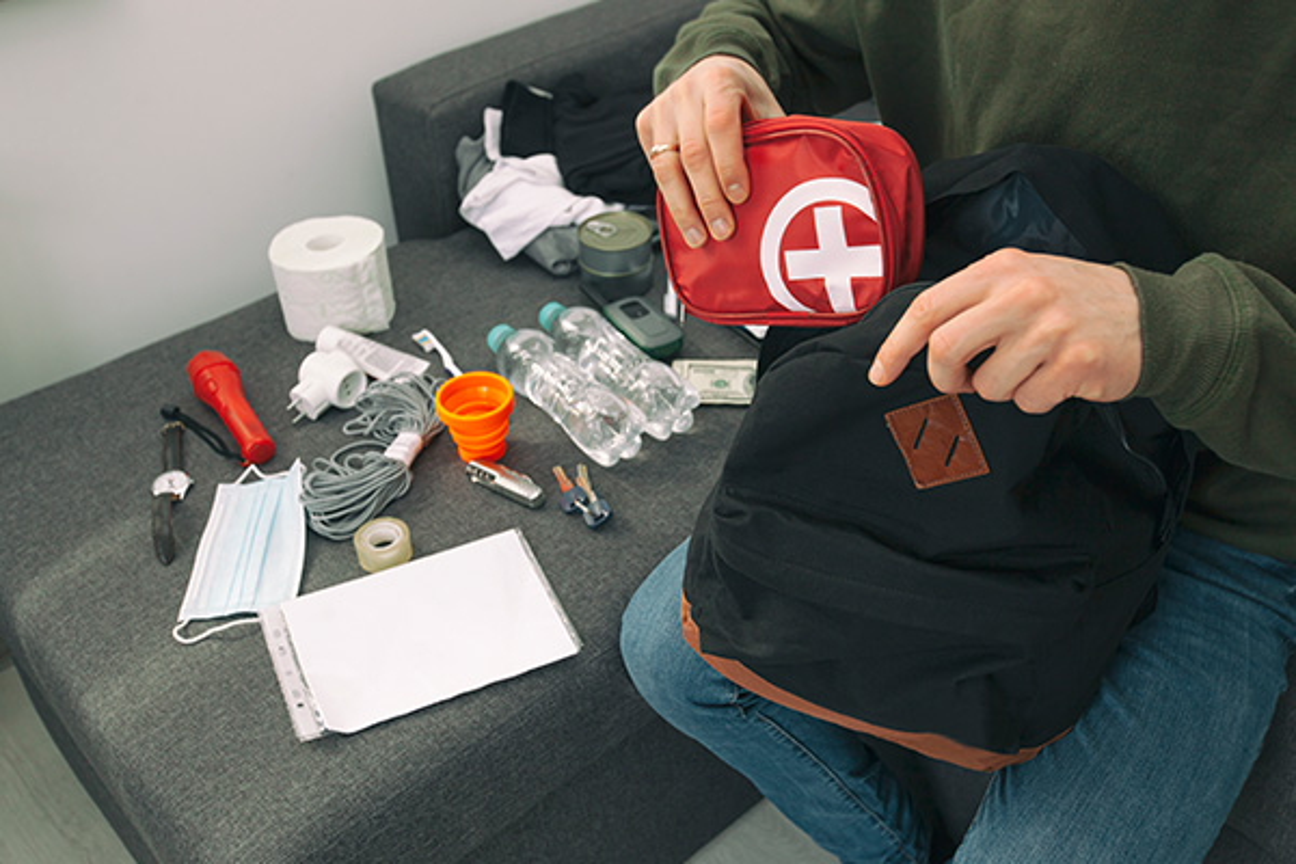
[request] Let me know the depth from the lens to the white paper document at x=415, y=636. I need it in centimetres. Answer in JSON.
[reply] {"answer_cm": 122.6}
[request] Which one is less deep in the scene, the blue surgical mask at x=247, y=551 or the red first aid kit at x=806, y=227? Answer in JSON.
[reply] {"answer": "red first aid kit"}
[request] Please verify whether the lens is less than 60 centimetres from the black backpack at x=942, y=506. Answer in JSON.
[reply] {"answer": false}
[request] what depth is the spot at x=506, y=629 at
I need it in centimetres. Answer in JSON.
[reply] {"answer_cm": 123.1}
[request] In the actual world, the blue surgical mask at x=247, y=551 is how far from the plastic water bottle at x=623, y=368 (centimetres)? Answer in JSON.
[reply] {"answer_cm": 36.2}
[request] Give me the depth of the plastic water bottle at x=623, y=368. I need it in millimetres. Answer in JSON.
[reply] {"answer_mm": 1440}
